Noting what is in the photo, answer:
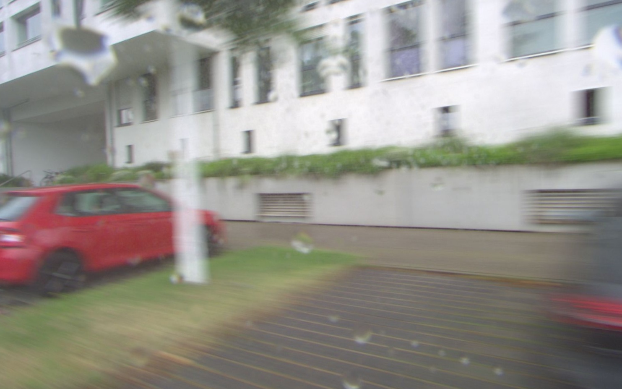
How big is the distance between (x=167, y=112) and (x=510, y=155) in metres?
16.1

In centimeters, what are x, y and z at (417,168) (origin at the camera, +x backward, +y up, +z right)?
(-966, 61, 254)

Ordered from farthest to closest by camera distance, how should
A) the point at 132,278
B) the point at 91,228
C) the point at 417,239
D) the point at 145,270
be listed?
the point at 417,239, the point at 145,270, the point at 132,278, the point at 91,228

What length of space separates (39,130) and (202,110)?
18.2 metres

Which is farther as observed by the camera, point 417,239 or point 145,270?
point 417,239

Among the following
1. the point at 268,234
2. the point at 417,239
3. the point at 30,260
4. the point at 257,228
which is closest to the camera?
the point at 30,260

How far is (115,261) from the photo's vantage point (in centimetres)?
645

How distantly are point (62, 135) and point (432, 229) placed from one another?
3007 cm

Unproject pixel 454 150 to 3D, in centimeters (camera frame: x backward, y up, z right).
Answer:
(-1026, 108, 365)

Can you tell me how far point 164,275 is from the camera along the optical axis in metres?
5.94

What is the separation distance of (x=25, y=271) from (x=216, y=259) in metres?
2.52

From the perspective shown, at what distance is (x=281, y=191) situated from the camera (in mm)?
12098

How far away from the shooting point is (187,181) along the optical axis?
17.5 ft

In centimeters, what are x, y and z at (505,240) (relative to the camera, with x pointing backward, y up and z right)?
(-778, -86, 380)

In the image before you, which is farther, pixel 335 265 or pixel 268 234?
pixel 268 234

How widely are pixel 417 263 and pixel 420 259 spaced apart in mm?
205

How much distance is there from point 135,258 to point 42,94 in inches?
927

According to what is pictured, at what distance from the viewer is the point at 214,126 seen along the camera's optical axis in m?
18.1

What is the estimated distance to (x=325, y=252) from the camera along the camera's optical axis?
282 inches

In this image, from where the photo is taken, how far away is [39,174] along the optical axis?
99.2 feet

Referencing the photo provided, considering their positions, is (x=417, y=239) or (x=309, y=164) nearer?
(x=417, y=239)

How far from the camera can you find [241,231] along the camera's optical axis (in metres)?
11.0

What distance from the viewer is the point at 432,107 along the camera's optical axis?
1245cm
